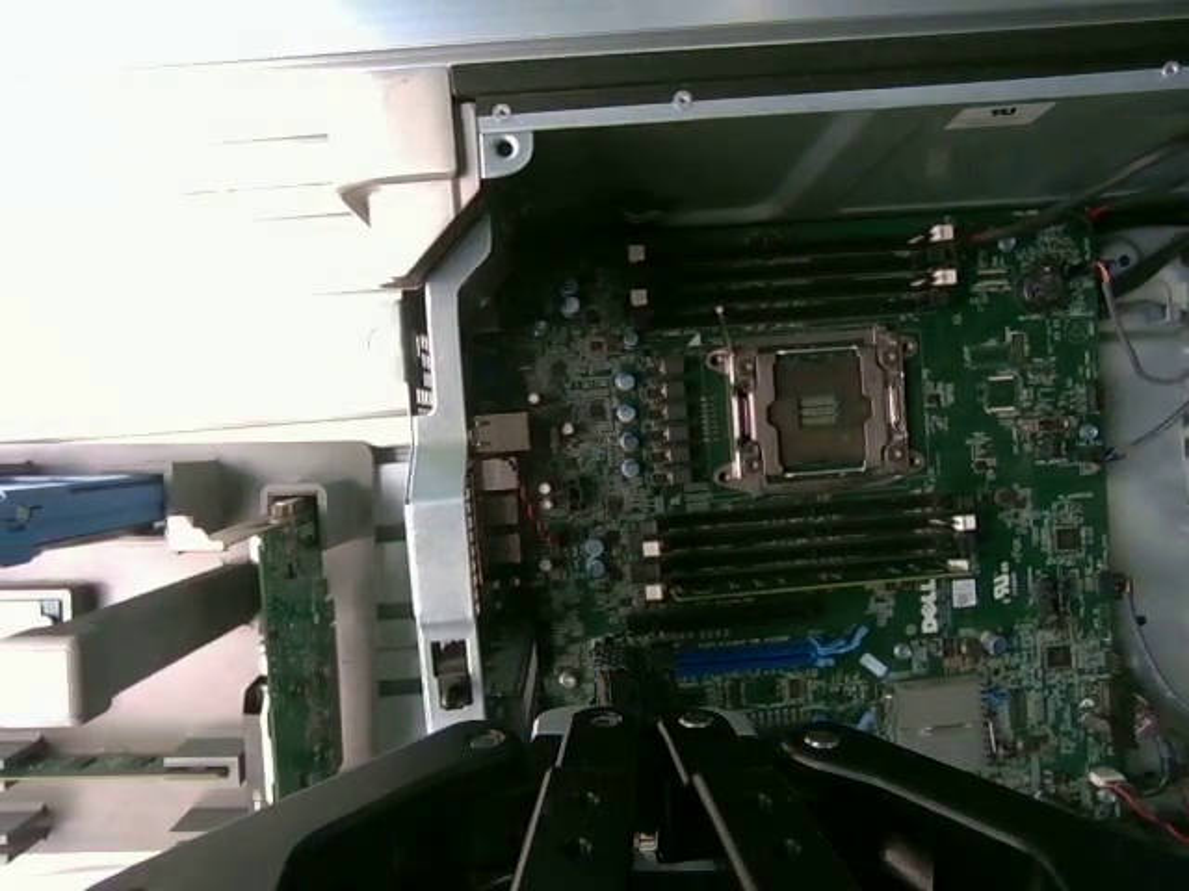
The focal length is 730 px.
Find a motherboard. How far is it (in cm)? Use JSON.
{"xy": [786, 463], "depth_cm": 34.9}
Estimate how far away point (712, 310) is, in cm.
34.7
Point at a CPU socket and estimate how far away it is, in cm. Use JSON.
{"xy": [820, 426], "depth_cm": 34.9}
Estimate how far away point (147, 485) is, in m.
0.32
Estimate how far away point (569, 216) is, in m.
0.32
